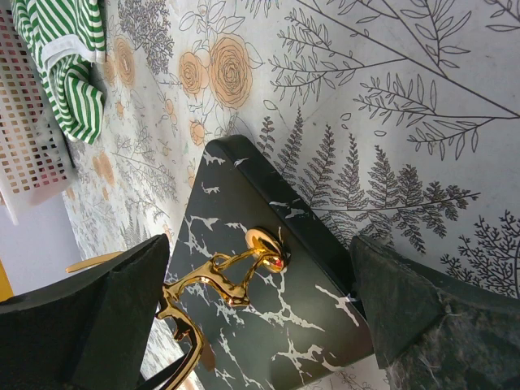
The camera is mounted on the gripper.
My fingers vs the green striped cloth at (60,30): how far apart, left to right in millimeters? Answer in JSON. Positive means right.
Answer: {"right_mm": -206}
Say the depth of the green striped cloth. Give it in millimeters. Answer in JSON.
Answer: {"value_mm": 319}
